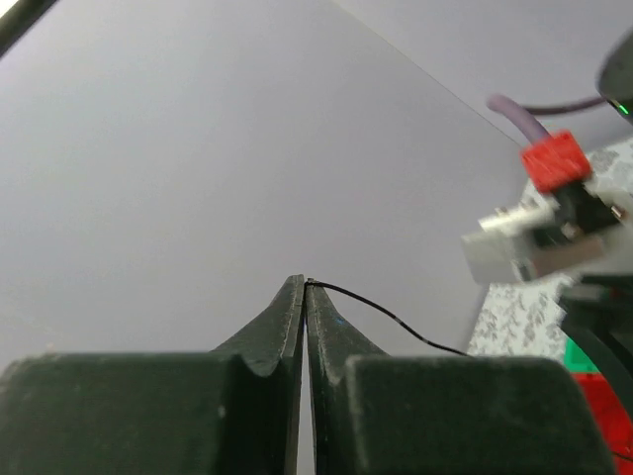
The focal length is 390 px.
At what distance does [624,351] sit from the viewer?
168 millimetres

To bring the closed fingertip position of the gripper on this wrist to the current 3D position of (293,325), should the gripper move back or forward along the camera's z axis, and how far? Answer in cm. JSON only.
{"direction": "back", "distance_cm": 5.4}

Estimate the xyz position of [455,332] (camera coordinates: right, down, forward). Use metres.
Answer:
(0.299, 0.187, 0.786)

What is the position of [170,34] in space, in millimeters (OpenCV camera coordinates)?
(-255, -381, 708)

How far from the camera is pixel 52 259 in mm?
588

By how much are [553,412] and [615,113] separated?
91.9 centimetres

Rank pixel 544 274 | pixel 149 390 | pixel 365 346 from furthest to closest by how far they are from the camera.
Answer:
pixel 544 274, pixel 365 346, pixel 149 390

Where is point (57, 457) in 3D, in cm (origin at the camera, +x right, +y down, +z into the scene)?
(-1.9, 1.6, 2.9)

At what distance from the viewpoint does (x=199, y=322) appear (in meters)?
0.64

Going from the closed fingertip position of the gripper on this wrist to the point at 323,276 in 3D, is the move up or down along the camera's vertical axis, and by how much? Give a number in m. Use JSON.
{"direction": "down", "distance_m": 0.047}

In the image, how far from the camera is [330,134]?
30.46 inches

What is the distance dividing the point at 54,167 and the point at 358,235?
0.53 meters

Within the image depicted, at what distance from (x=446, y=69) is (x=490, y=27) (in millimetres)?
143

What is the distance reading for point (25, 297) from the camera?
22.40 inches

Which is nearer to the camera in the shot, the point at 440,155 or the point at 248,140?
the point at 248,140

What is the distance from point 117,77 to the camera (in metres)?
0.67

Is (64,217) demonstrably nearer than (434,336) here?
Yes

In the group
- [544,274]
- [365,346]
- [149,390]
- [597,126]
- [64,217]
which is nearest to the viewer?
[149,390]

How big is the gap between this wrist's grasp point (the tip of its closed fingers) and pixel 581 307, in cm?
13.4

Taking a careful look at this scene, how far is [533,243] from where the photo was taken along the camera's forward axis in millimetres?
147

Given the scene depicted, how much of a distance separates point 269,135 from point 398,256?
13.57 inches

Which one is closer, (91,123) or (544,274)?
(544,274)

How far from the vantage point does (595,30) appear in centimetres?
62.0

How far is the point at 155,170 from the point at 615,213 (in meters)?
0.65

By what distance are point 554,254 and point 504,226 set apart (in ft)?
0.07

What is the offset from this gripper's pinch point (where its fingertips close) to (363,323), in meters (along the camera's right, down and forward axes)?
(0.104, 0.135, 0.578)

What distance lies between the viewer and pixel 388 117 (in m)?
0.82
